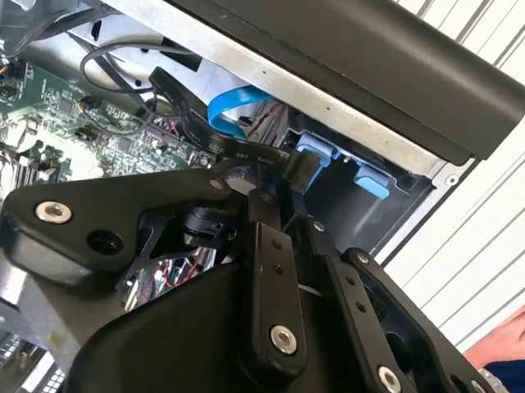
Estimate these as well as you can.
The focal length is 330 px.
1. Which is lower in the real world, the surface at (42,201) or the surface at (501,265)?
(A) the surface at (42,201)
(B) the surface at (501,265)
B
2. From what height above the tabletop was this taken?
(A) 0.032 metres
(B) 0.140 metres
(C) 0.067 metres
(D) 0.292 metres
D
